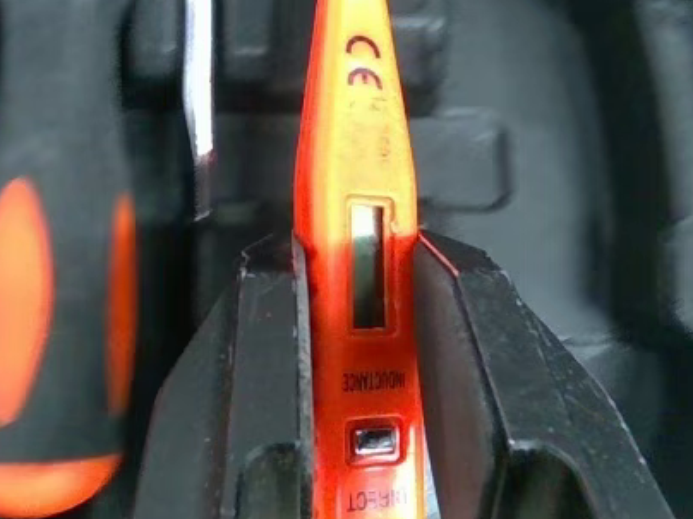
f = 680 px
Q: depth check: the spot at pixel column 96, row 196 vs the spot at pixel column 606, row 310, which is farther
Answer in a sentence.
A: In terms of distance to the camera, between the spot at pixel column 96, row 196 and the spot at pixel column 606, row 310 the larger belongs to the spot at pixel column 606, row 310.
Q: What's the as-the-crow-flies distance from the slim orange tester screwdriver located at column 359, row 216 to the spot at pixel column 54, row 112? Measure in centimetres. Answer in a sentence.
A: In the real scene, the slim orange tester screwdriver located at column 359, row 216 and the spot at pixel column 54, row 112 are separated by 4.5 centimetres, point to point.
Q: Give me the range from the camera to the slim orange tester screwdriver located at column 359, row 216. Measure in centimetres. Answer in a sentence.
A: Relative to the camera, the slim orange tester screwdriver located at column 359, row 216 sits at a depth of 9.0 centimetres.
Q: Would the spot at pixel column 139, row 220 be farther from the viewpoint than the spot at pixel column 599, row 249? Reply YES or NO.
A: NO
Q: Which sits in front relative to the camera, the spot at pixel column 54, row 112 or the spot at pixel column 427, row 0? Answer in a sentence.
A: Of the spot at pixel column 54, row 112 and the spot at pixel column 427, row 0, nearest the camera position is the spot at pixel column 54, row 112.
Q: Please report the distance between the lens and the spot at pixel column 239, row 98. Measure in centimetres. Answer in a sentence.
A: The spot at pixel column 239, row 98 appears at a camera distance of 10.9 centimetres.
